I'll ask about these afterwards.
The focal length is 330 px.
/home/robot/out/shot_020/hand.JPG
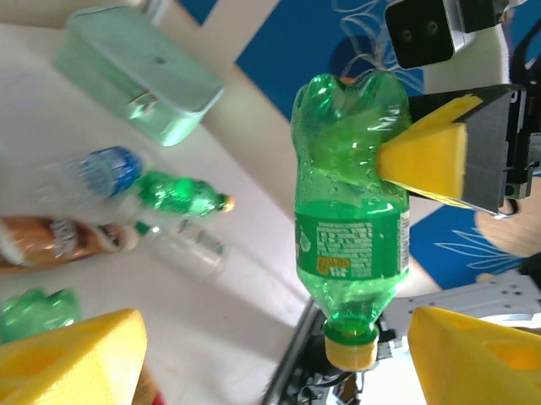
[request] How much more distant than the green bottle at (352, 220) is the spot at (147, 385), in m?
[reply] The spot at (147, 385) is farther by 0.147 metres.
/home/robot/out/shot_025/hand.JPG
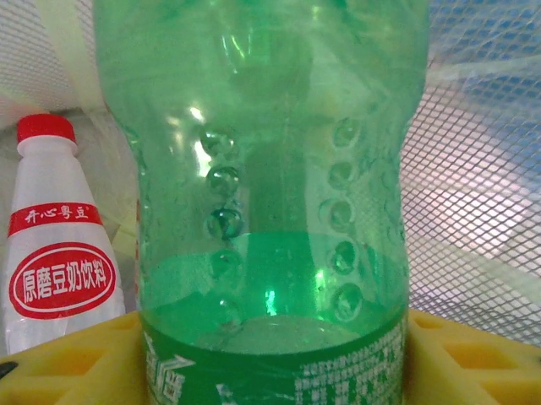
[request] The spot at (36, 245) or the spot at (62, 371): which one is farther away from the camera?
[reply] The spot at (36, 245) is farther.
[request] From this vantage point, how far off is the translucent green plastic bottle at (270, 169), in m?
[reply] Maybe 0.067 metres.
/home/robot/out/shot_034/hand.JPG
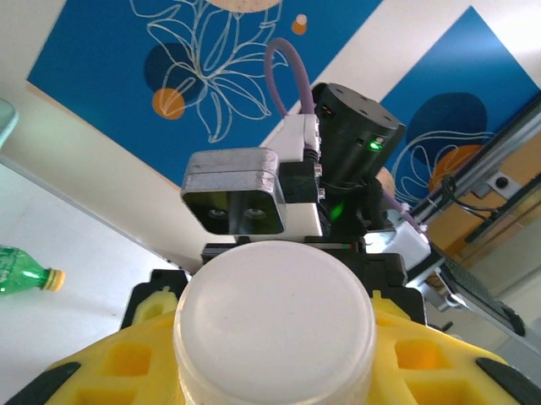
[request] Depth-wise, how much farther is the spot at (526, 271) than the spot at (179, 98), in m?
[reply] Roughly 1.293 metres farther from the camera.
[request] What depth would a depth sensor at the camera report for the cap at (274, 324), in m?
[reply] About 0.062 metres.
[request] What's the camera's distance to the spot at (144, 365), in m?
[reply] Roughly 0.065 metres from the viewpoint.
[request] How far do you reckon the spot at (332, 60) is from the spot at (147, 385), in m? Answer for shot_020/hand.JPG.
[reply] Around 0.637 metres, point to point.
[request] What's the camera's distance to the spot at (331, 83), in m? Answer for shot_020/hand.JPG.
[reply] Close to 0.158 metres.
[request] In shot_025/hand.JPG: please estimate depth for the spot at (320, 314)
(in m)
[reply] That's 0.061 metres.
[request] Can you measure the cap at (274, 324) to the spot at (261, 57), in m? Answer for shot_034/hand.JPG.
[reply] Somewhere around 0.616 metres.
